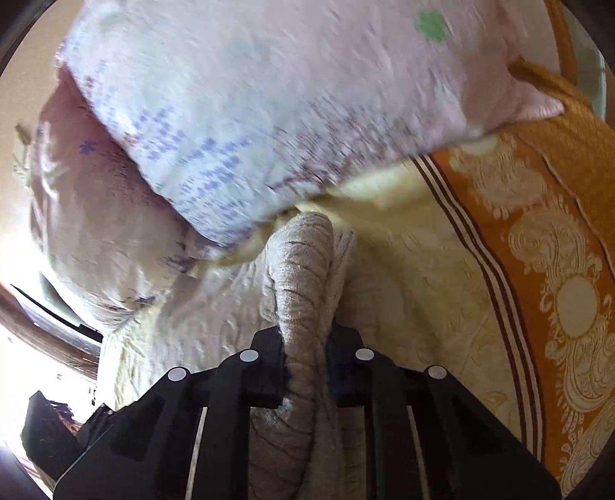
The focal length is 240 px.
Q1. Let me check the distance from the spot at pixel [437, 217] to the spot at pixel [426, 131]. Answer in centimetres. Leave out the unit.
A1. 6

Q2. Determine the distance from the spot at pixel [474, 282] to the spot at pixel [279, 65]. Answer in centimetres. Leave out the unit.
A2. 17

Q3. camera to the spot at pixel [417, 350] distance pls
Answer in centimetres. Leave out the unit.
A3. 12

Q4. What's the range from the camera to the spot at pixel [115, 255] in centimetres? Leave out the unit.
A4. 27

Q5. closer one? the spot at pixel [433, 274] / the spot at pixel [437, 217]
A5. spot at pixel [433, 274]

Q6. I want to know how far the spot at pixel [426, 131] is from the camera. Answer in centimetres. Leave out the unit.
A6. 14

